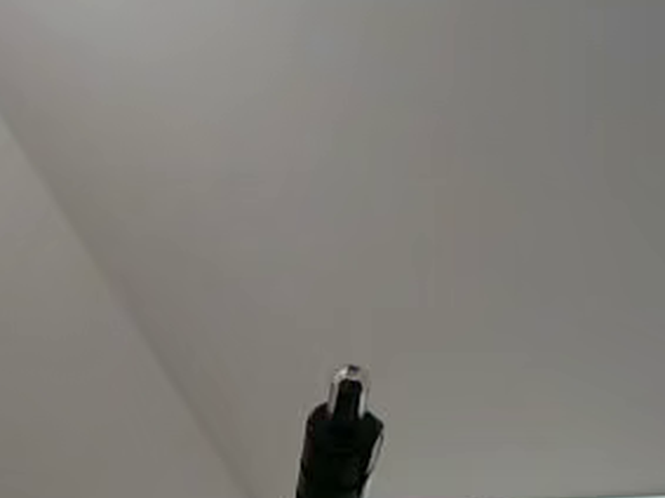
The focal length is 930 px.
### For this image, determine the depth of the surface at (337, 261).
0.747 metres

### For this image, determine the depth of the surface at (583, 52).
0.528 metres

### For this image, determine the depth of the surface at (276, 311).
0.832 metres

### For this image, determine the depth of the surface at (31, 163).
0.968 metres

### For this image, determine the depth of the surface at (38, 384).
0.908 metres

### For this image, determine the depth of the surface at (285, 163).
0.730 metres

